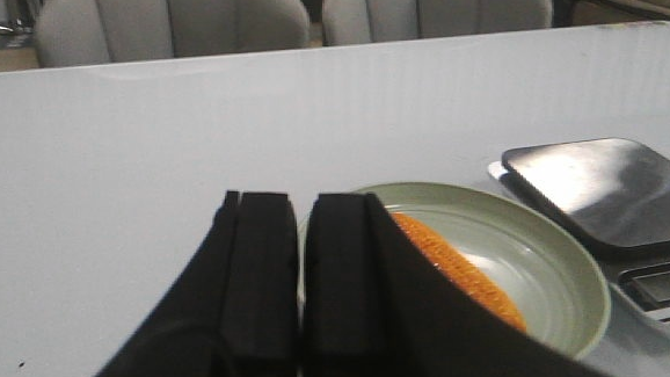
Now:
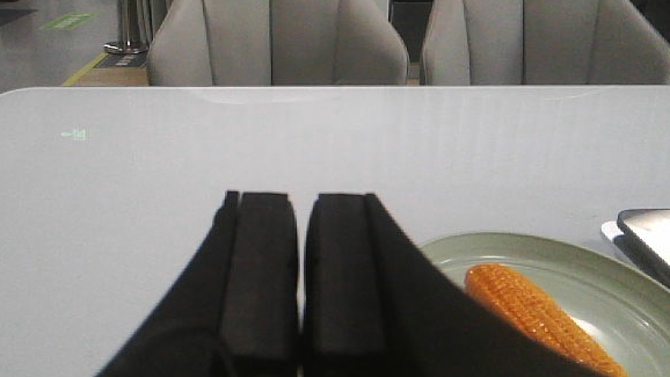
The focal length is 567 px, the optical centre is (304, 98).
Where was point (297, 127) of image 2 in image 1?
[201, 98]
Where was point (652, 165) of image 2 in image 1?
[531, 104]
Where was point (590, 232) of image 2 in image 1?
[479, 173]
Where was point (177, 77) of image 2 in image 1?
[71, 56]
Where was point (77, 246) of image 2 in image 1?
out of view
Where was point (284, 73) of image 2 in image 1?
[186, 44]
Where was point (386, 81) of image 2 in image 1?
[289, 45]
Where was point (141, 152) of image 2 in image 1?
[35, 140]
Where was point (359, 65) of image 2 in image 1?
[262, 30]
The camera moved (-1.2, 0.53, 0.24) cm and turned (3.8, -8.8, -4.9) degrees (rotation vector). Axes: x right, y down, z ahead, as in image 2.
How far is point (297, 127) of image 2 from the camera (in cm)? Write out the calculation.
In image 1: (201, 98)
Lens distortion: small
Corrected for the turn = (201, 98) rotated by (-3.8, 8.8, 4.9) degrees = (288, 130)
Parallax in x = 288 - 297 = -9 px, too small to triangulate
Estimated depth ≈ 72.9 cm
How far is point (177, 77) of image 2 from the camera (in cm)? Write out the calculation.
In image 1: (71, 56)
Lens distortion: small
Corrected for the turn = (71, 56) rotated by (-3.8, 8.8, 4.9) degrees = (171, 80)
Parallax in x = 171 - 177 = -6 px, too small to triangulate
Estimated depth ≈ 103.2 cm
